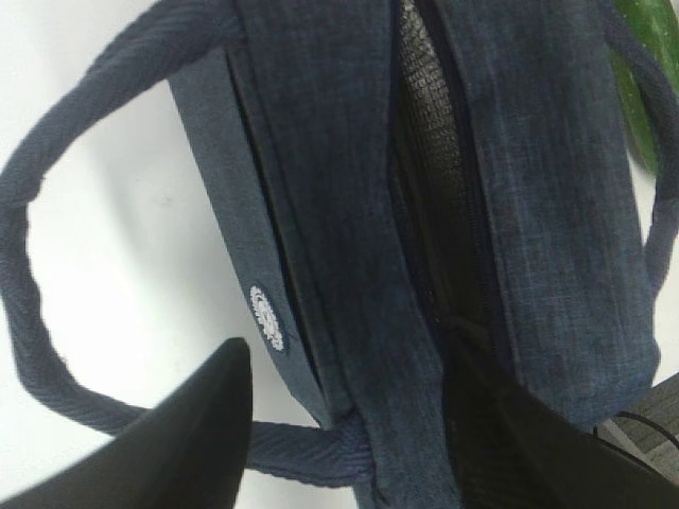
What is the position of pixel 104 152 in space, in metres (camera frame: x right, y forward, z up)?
(-0.109, 0.240, 0.040)

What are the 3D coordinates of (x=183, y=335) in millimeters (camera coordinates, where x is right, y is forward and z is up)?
(-79, 257, -47)

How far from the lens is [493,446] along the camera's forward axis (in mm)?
89

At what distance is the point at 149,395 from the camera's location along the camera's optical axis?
0.846 ft

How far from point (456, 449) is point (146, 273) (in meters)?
0.186

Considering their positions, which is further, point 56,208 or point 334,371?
point 56,208

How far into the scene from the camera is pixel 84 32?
23.3 cm

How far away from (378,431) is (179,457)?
54 millimetres

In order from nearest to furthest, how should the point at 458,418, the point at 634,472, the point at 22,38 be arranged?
the point at 634,472 < the point at 458,418 < the point at 22,38

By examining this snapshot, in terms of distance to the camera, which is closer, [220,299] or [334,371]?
[334,371]

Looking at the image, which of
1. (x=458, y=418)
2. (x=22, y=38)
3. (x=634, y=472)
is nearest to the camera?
(x=634, y=472)

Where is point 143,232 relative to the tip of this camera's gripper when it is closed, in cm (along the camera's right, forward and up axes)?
(-9.7, 12.8, 3.6)

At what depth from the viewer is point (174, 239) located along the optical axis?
0.252 meters

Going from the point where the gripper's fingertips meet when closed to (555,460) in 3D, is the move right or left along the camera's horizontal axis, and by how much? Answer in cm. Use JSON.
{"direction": "right", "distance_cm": 2.7}

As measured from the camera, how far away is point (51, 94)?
9.17 inches

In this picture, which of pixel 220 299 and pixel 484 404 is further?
pixel 220 299

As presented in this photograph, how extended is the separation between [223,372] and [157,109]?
0.181 metres

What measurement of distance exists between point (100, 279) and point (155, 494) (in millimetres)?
205

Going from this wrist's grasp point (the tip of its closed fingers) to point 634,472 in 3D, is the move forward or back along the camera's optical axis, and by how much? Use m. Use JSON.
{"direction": "back", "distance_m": 0.049}

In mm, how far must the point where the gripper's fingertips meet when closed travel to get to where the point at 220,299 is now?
154

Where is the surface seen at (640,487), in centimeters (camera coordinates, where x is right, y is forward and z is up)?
(3.8, 6.7, -3.1)

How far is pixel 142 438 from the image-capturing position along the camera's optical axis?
7.7cm

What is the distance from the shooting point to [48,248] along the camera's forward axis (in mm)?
241

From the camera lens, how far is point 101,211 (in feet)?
0.796

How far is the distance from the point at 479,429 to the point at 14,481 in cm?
25.4

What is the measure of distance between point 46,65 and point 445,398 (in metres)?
0.222

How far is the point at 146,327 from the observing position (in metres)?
0.253
